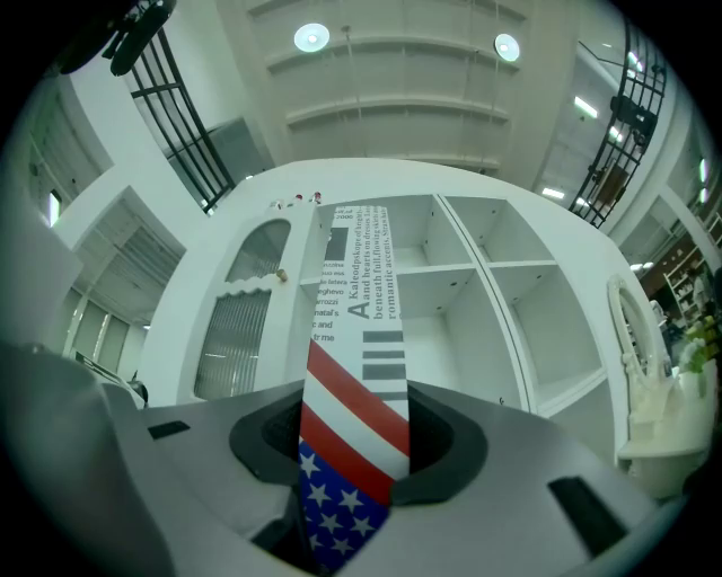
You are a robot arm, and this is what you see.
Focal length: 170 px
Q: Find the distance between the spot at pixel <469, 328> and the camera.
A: 37.5 cm
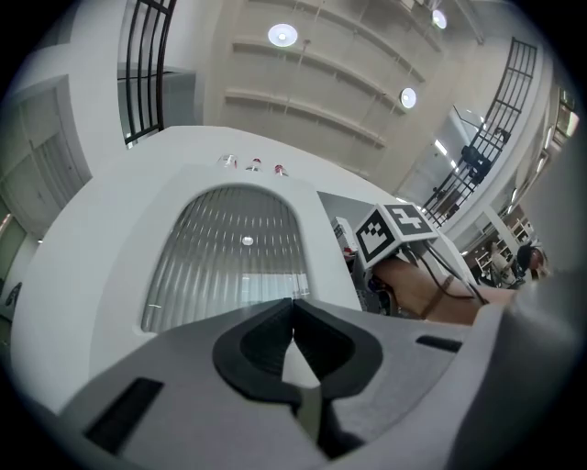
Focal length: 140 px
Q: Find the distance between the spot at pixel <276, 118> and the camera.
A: 342.4 cm
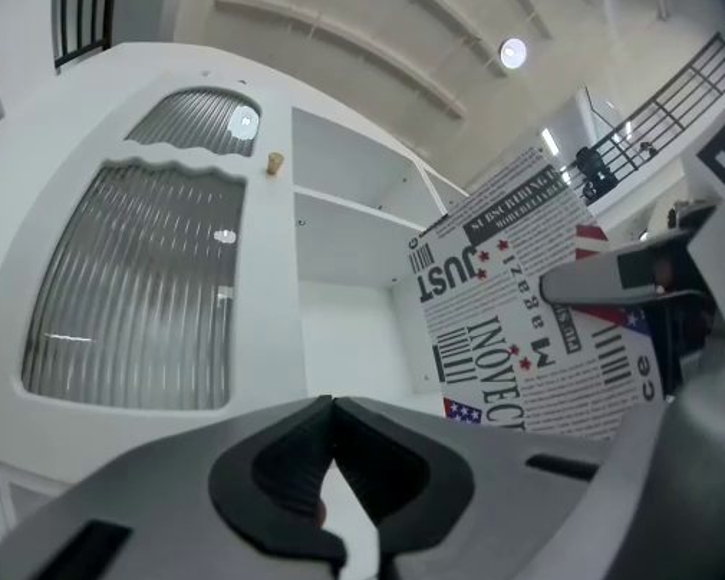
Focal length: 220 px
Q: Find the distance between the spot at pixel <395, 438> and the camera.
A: 6.8 cm
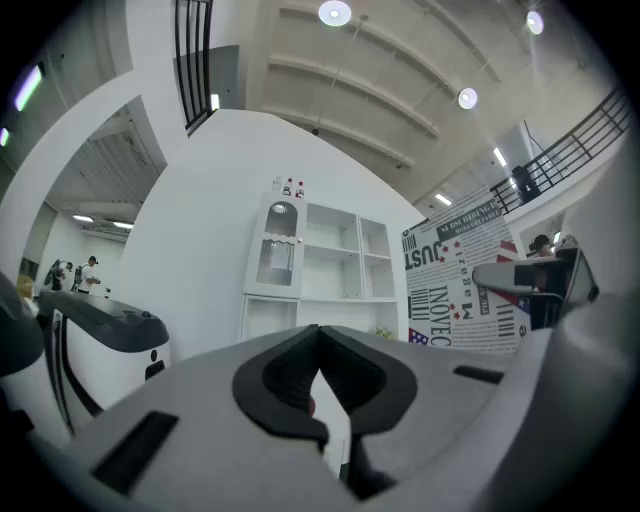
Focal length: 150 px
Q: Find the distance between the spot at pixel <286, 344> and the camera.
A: 7.8 cm
